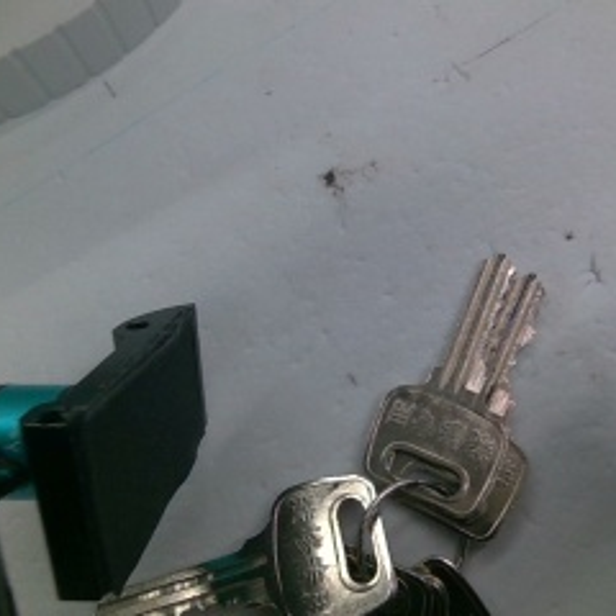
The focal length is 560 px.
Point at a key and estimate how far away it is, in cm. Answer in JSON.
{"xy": [440, 435], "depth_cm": 10.1}
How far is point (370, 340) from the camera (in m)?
0.111
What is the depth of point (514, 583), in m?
0.097
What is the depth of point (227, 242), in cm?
11.7
